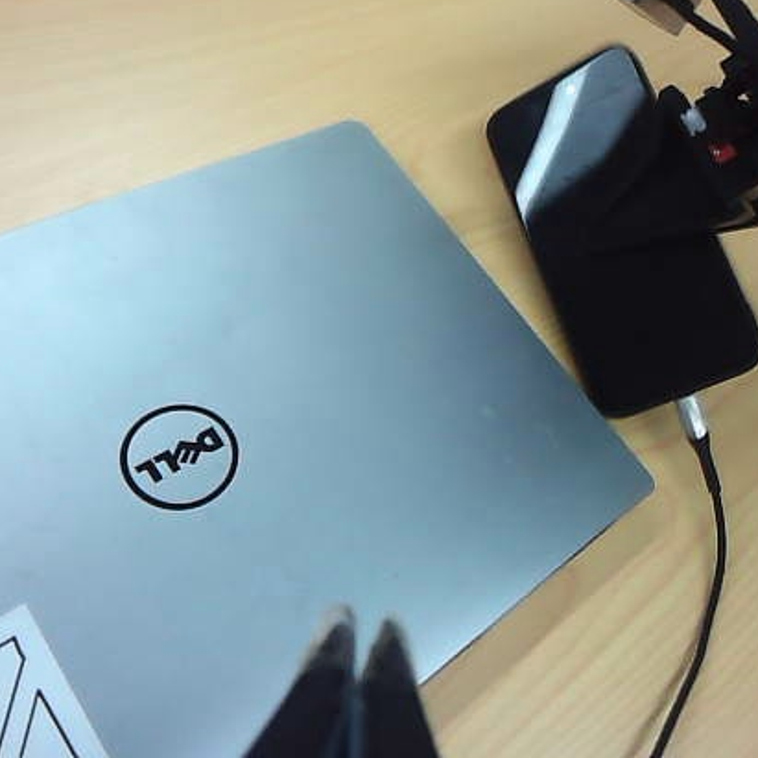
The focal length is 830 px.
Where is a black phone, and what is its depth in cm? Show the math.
Location: (655, 314)
Endpoints: (561, 72), (689, 393)
Apparent span = sqrt((689 - 561)^2 + (393 - 72)^2) = 346 px
Real span: about 16.3 cm
Depth = focal length * real span / apparent span = 830 * 16.3 / 346 = 39.1 cm
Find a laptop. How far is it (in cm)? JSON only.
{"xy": [213, 406], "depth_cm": 31.5}
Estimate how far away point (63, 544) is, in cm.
27.4
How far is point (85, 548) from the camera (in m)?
0.276
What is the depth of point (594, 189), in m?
0.386
